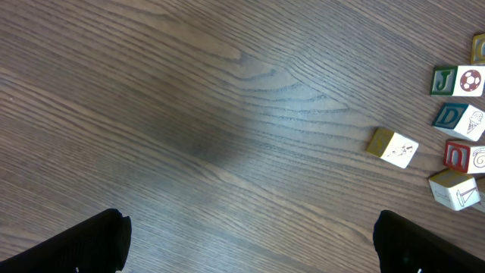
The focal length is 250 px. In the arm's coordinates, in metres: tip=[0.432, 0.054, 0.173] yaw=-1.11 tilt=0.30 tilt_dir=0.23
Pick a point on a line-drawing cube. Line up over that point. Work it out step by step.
Line-drawing cube: at (460, 117)
Going straight down, the gripper lands at: (231, 141)
Offset right in the image ≈ 0.235 m
Offset up in the image ≈ 0.030 m
Image right, in the arm's axes = (cos(yaw), sin(yaw)) = (cos(-1.11), sin(-1.11)) = (0.445, -0.896)
Image up, in the arm's axes = (-sin(yaw), cos(yaw)) = (0.896, 0.445)
Move = offset right × image right + offset up × image up = 0.235 × (0.445, -0.896) + 0.030 × (0.896, 0.445) = (0.131, -0.197) m
New position = tip + move = (0.432, 0.054) + (0.131, -0.197) = (0.563, -0.143) m
Length of the move = √(0.131² + (-0.197)²) = 0.237 m
Lined up before moving (within 0.02 m)? 0.237 ≥ 0.02, so no
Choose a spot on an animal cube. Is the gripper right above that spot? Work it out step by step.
Animal cube: at (391, 146)
Going straight down, the gripper lands at: (231, 141)
Offset right in the image ≈ 0.162 m
Offset up in the image ≈ 0.000 m
Image right, in the arm's axes = (cos(yaw), sin(yaw)) = (cos(-1.11), sin(-1.11)) = (0.445, -0.896)
Image up, in the arm's axes = (-sin(yaw), cos(yaw)) = (0.896, 0.445)
Move = offset right × image right + offset up × image up = 0.162 × (0.445, -0.896) + 0.000 × (0.896, 0.445) = (0.072, -0.145) m
New position = tip + move = (0.432, 0.054) + (0.072, -0.145) = (0.504, -0.091) m
Length of the move = √(0.072² + (-0.145)²) = 0.162 m
Lined up (within 0.02 m)? 0.162 ≥ 0.02, so no
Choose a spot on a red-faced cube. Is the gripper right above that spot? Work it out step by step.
Red-faced cube: at (464, 160)
Going straight down, the gripper lands at: (231, 141)
Offset right in the image ≈ 0.252 m
Offset up in the image ≈ -0.017 m
Image right, in the arm's axes = (cos(yaw), sin(yaw)) = (cos(-1.11), sin(-1.11)) = (0.445, -0.896)
Image up, in the arm's axes = (-sin(yaw), cos(yaw)) = (0.896, 0.445)
Move = offset right × image right + offset up × image up = 0.252 × (0.445, -0.896) + (-0.017) × (0.896, 0.445) = (0.097, -0.233) m
New position = tip + move = (0.432, 0.054) + (0.097, -0.233) = (0.529, -0.179) m
Length of the move = √(0.097² + (-0.233)²) = 0.252 m
Lined up (within 0.02 m)? 0.252 ≥ 0.02, so no
